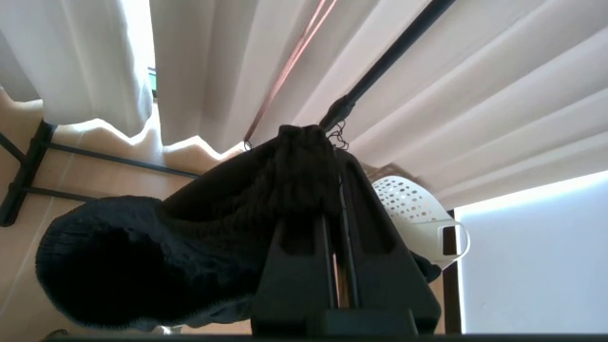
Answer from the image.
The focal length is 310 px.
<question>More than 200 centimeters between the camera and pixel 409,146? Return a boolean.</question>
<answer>False</answer>
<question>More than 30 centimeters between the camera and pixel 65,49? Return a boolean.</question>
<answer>True</answer>
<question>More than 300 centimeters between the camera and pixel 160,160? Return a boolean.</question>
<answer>False</answer>
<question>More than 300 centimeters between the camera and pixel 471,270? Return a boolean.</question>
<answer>False</answer>
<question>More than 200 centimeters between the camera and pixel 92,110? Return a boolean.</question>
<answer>False</answer>
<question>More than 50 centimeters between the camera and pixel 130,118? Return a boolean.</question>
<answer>True</answer>
